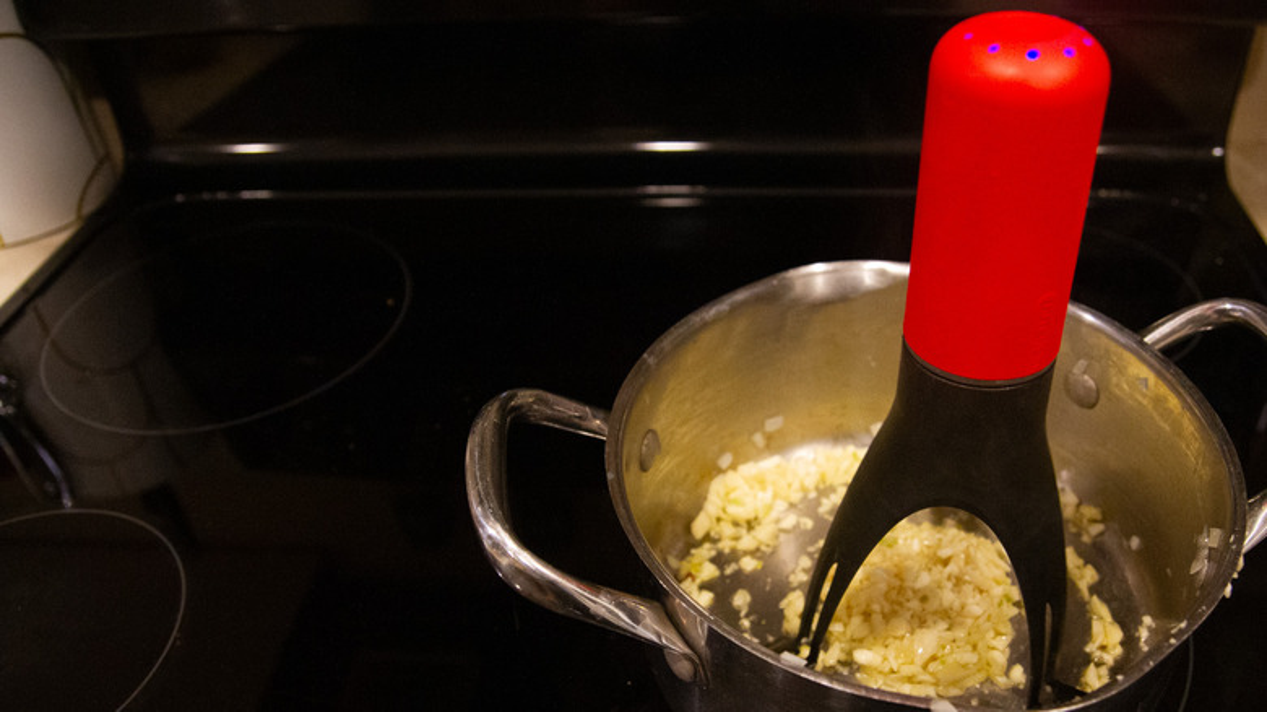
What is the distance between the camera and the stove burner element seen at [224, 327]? 55.1 centimetres.
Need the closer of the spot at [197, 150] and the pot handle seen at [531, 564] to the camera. The pot handle seen at [531, 564].
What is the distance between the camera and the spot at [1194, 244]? 55.1 centimetres.
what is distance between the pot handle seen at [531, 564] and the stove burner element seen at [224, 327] 24.8 centimetres.
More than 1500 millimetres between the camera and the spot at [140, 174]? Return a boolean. False
